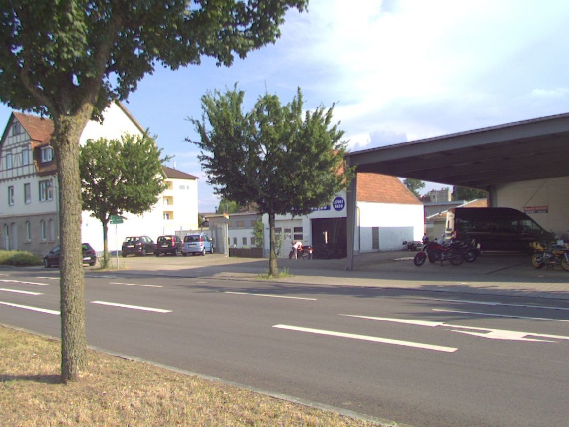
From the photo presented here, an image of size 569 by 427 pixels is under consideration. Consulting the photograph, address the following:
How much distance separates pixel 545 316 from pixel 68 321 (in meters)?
8.97

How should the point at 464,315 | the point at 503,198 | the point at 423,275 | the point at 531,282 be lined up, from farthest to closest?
the point at 503,198 → the point at 423,275 → the point at 531,282 → the point at 464,315

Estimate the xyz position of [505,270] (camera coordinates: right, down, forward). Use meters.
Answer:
(8.45, 2.16, 19.33)

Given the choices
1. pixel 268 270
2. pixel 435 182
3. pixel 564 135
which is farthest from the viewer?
pixel 435 182

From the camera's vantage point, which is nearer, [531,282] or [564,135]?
[531,282]

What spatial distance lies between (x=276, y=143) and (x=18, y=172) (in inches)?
1182

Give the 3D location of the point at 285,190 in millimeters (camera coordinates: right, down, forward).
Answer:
(26, -842, 18539)

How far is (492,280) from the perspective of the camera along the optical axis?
15.9 metres

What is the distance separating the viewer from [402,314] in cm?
976

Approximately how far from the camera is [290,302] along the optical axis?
11.8 m

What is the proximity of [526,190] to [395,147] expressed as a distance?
2021cm

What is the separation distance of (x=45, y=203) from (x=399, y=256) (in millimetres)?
26165

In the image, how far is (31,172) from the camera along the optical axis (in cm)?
3786

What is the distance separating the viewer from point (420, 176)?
27006 mm

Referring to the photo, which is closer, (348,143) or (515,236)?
(348,143)

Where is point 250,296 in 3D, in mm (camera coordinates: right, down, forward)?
(-967, 2222, 13454)

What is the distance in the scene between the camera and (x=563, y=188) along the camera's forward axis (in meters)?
33.9

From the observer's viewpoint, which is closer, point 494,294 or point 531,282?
point 494,294

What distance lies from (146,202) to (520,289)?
18.3m

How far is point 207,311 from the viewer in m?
10.3

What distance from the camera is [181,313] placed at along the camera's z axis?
10.1m

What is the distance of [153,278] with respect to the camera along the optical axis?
820 inches

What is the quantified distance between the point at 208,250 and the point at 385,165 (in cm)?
1614
